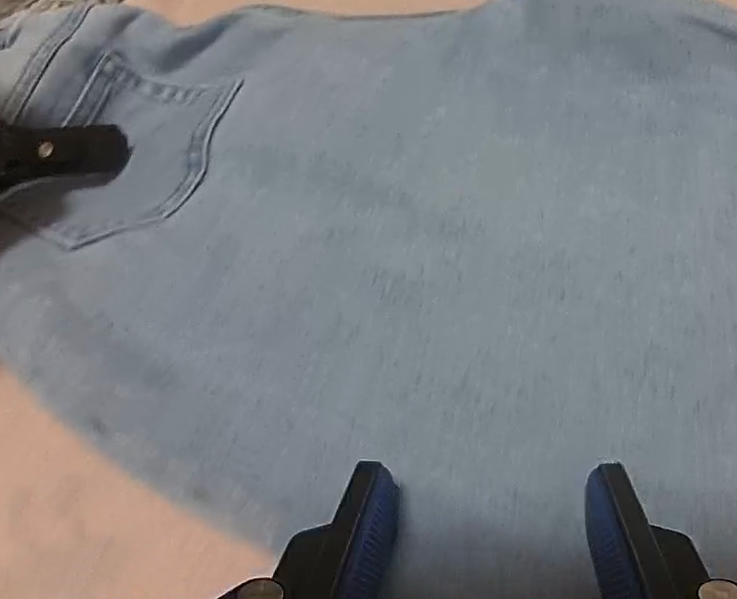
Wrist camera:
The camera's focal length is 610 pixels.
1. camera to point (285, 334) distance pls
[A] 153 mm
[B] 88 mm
A
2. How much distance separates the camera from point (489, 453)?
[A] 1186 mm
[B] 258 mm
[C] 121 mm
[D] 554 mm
C
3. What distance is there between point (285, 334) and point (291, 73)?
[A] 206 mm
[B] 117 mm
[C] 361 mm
B
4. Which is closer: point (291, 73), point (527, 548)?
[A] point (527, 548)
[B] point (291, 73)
A
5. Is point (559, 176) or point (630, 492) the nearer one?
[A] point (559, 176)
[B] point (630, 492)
B
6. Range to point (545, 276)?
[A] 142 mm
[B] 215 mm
A
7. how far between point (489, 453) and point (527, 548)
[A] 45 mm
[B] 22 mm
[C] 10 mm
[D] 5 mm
B
